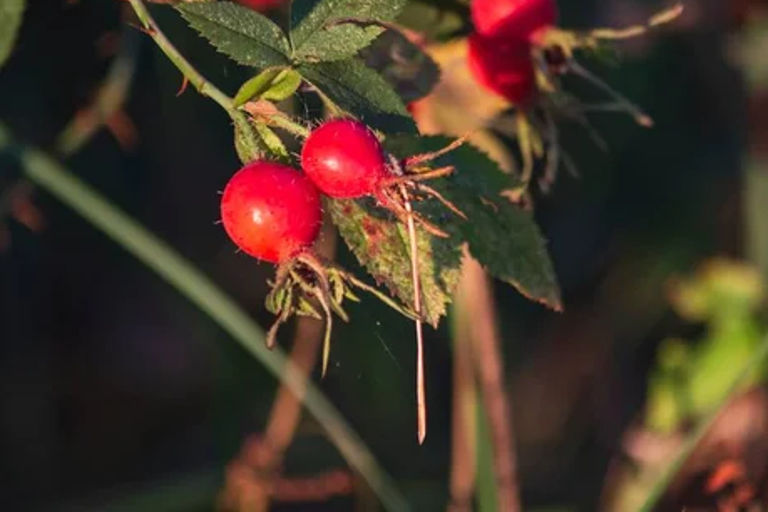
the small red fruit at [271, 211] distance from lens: 8.7 in
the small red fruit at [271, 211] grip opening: 0.5 in
